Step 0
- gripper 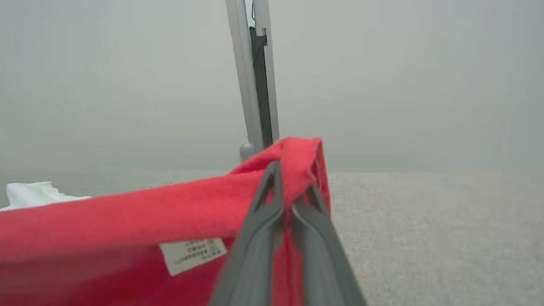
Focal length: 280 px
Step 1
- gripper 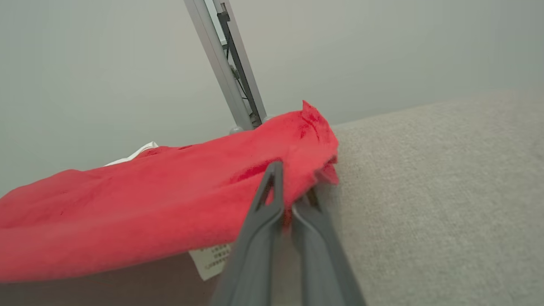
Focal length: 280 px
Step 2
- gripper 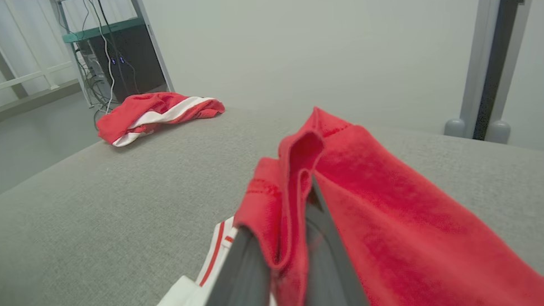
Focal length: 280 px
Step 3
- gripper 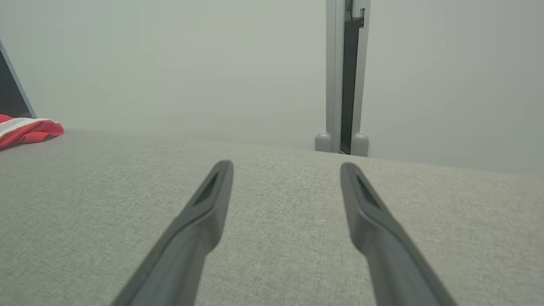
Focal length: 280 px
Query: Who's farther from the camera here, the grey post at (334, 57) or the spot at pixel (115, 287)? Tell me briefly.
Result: The grey post at (334, 57) is further.
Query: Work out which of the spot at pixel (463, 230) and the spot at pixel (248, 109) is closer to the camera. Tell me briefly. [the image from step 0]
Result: Pretty sure it's the spot at pixel (463, 230).
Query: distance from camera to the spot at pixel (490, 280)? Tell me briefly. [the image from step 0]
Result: I'd estimate 17.9 cm.
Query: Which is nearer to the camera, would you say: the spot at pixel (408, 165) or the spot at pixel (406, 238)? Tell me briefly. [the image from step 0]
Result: The spot at pixel (406, 238), I think.
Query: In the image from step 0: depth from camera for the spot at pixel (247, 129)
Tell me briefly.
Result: It's 66.8 cm away.
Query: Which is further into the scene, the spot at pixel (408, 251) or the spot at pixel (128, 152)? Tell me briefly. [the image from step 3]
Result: That would be the spot at pixel (128, 152).
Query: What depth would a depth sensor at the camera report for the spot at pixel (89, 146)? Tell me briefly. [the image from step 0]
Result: The spot at pixel (89, 146) sits about 74.1 cm away.
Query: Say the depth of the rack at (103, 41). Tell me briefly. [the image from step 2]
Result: Roughly 194.6 cm from the viewpoint.
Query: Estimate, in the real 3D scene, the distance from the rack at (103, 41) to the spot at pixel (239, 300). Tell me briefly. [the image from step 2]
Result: They're about 234.1 cm apart.
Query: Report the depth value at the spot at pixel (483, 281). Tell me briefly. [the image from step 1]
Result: Estimated at 12.3 cm.
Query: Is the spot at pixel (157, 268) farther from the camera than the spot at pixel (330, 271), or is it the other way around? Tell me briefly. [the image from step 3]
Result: The spot at pixel (330, 271) is deeper.
